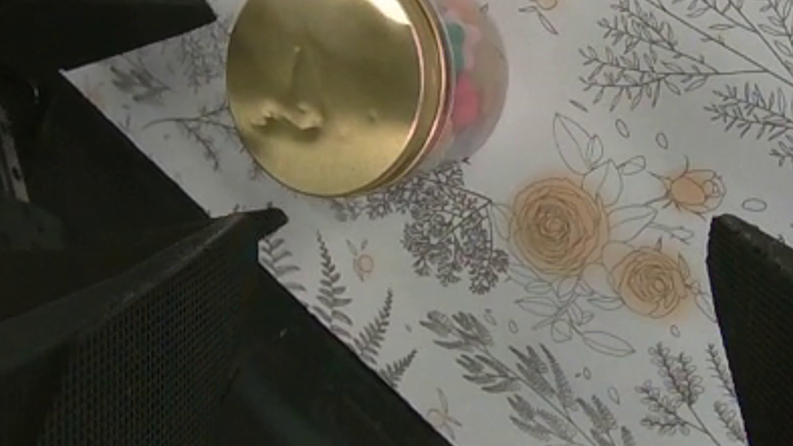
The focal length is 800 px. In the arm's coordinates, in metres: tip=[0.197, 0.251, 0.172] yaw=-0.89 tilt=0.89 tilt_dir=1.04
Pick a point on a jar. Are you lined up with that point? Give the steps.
Jar: pixel (471, 77)
Where the gripper would land if lowered vertically: (659, 158)
Gap right in the image ≈ -0.057 m
Gap up in the image ≈ 0.030 m
Image right, in the arm's axes = (cos(yaw), sin(yaw)) = (cos(-0.89), sin(-0.89)) = (0.629, -0.777)
Image up, in the arm's axes = (-sin(yaw), cos(yaw)) = (0.777, 0.629)
Move = gap right * image right + gap up * image up = -0.057 * (0.629, -0.777) + 0.030 * (0.777, 0.629) = (-0.013, 0.063) m
Target = tip + move = (0.197, 0.251) + (-0.013, 0.063) = (0.184, 0.314) m
Distance to move = sqrt((-0.013)^2 + 0.063^2) = 0.064 m
Lined up (within 0.02 m)? 0.064 >= 0.02, so no
